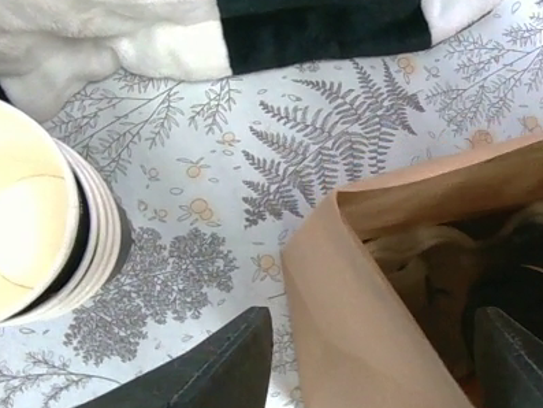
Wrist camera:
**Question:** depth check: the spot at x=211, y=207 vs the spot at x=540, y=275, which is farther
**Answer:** The more distant is the spot at x=211, y=207.

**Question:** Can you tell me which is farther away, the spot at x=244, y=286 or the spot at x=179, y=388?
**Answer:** That would be the spot at x=244, y=286.

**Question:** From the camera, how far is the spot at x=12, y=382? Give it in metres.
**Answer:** The camera is 0.407 meters from the spot at x=12, y=382.

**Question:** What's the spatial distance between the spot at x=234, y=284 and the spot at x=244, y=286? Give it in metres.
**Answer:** I'd say 0.007 meters.

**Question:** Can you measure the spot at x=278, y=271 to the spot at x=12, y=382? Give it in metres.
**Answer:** Roughly 0.182 meters in a straight line.

